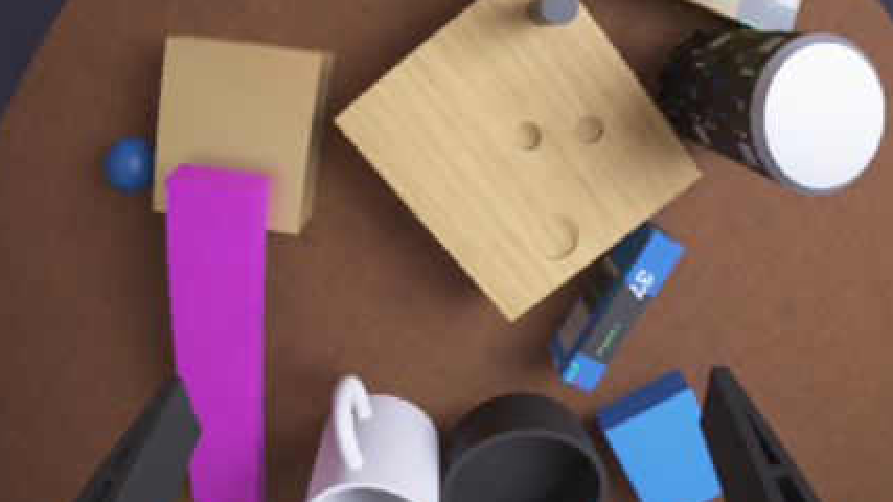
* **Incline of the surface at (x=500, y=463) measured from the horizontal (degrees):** 0
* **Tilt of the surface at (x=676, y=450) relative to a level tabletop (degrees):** 0
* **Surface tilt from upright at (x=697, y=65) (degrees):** 0
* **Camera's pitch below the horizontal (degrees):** 71
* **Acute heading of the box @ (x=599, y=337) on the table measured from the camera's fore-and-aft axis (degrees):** 29
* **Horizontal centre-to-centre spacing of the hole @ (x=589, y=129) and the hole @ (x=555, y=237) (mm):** 55
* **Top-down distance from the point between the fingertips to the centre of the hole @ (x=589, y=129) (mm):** 74
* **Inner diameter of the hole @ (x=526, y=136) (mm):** 14
